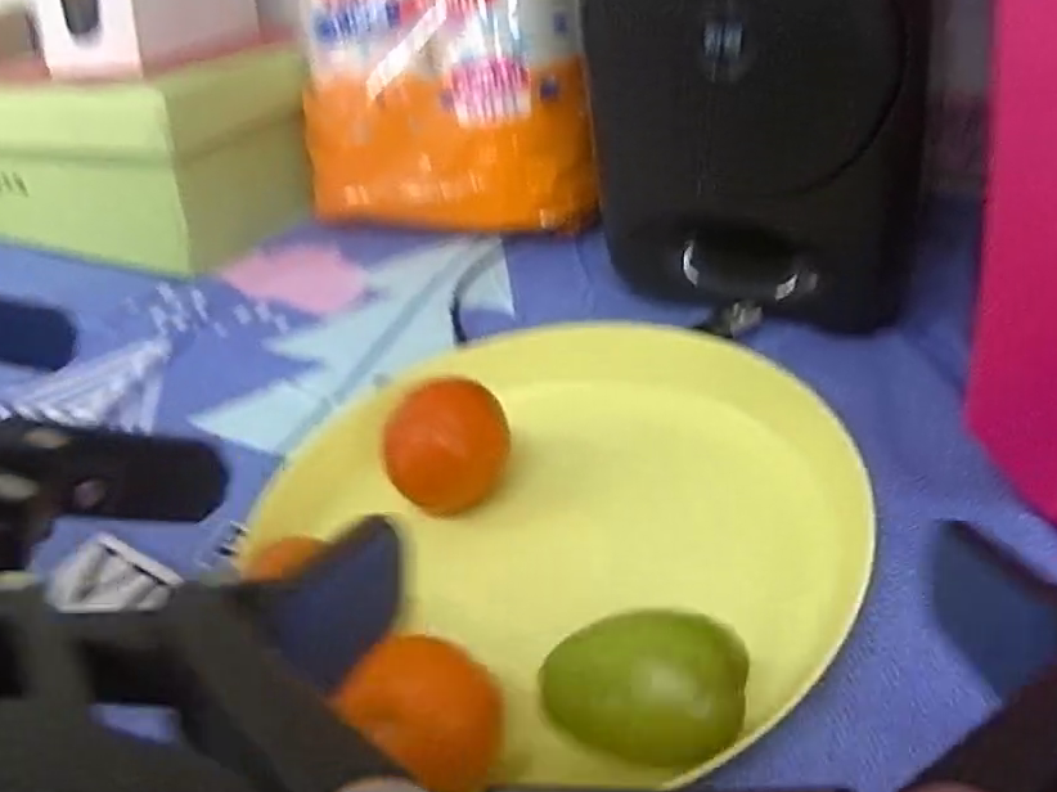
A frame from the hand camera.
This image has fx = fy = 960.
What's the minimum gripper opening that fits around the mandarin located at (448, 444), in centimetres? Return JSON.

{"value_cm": 4.1}

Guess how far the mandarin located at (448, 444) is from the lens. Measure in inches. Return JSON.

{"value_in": 11.1}

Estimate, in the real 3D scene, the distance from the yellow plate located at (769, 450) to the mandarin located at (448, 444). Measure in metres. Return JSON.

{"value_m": 0.099}

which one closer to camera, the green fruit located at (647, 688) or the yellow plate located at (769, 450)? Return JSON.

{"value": "green fruit"}

